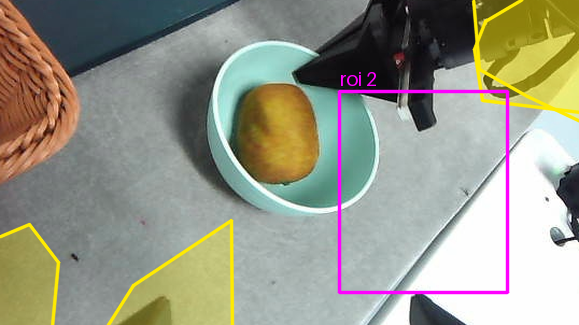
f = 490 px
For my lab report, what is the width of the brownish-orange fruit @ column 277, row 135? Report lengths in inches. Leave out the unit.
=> 2.2
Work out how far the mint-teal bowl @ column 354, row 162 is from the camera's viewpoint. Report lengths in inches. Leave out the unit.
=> 13.2
